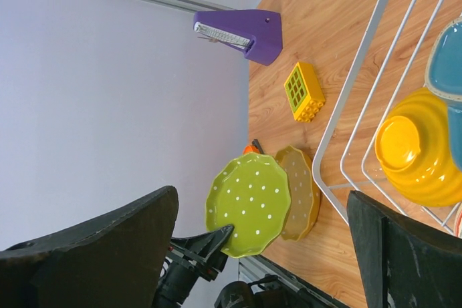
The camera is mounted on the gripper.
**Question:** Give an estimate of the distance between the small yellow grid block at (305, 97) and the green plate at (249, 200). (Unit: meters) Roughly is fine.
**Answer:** about 0.22 meters

